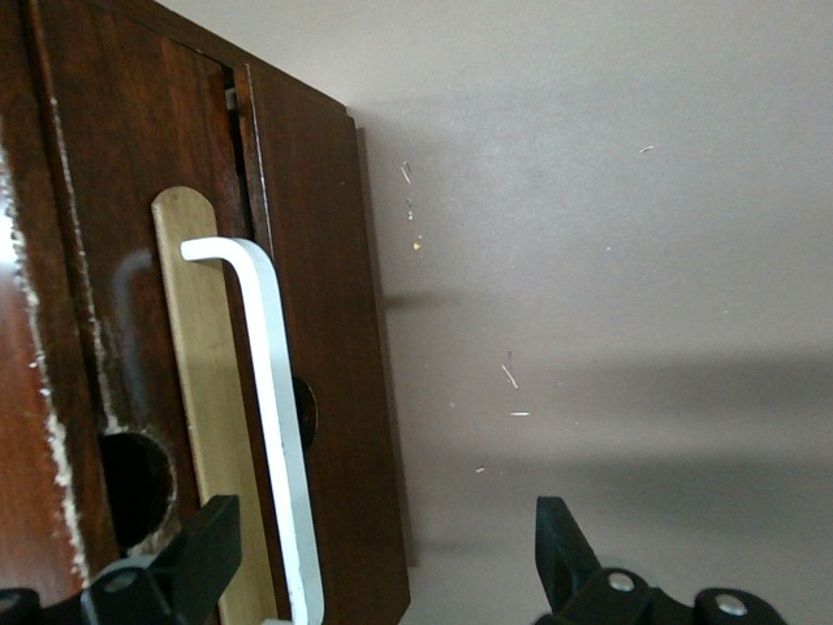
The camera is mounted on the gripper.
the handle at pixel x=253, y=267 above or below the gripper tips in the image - above
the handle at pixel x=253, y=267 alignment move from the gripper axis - left by 0.05 m and up by 0.08 m
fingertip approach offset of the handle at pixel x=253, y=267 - 0.02 m
